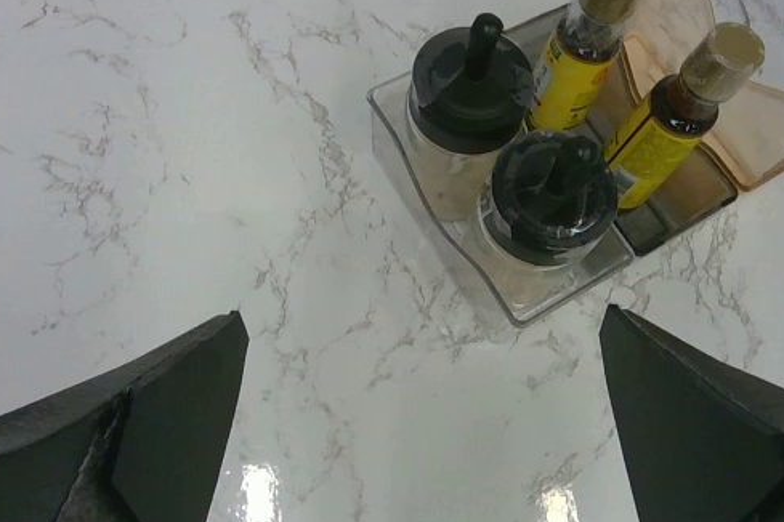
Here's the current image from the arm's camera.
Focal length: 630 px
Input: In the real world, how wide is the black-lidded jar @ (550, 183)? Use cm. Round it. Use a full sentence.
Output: The real width of the black-lidded jar @ (550, 183) is roughly 6 centimeters.
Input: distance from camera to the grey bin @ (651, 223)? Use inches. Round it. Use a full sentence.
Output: The grey bin @ (651, 223) appears at a camera distance of 17 inches.
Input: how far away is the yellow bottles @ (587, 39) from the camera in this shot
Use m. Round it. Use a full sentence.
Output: The z-distance from the camera to the yellow bottles @ (587, 39) is 0.32 meters.
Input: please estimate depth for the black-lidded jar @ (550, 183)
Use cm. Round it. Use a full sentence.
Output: The z-distance from the camera to the black-lidded jar @ (550, 183) is 29 centimeters.
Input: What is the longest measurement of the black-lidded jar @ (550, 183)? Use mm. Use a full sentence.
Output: Measured along its longest side, the black-lidded jar @ (550, 183) is about 83 millimeters.
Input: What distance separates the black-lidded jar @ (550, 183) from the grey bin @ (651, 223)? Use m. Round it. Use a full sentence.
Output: The direct distance between the black-lidded jar @ (550, 183) and the grey bin @ (651, 223) works out to 0.16 meters.
